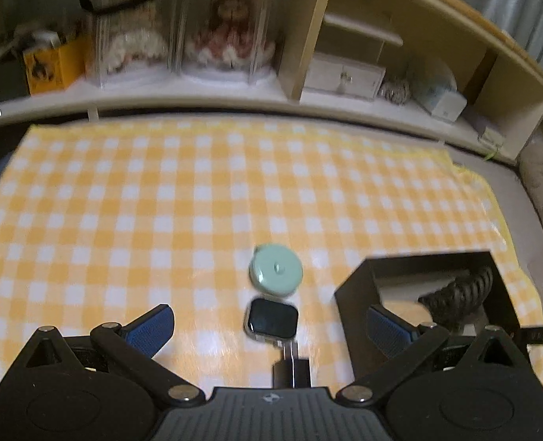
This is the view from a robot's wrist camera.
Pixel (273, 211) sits 0.317 m from the camera.
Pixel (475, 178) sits 0.442 m from the camera.
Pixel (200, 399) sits 0.058 m from the camera.
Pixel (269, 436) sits 0.046 m from the camera.
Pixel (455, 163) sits 0.512 m from the camera.
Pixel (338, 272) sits 0.295 m from the camera.
